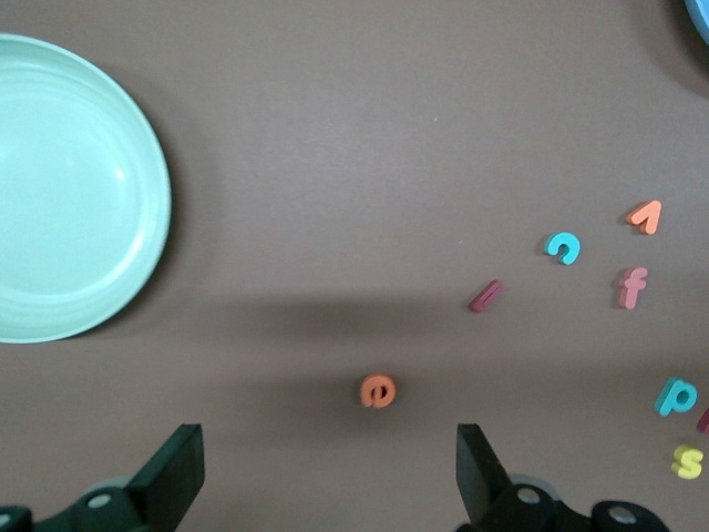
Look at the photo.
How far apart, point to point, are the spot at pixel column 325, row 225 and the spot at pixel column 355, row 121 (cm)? 7.9 cm
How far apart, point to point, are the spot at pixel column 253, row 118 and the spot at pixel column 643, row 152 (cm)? 29.8 cm
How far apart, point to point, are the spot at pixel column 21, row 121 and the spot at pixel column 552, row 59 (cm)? 38.1 cm
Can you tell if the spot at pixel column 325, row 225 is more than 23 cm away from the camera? Yep
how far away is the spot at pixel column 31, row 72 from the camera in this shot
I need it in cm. 28.6 cm
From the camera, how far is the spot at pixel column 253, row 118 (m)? 0.307 m
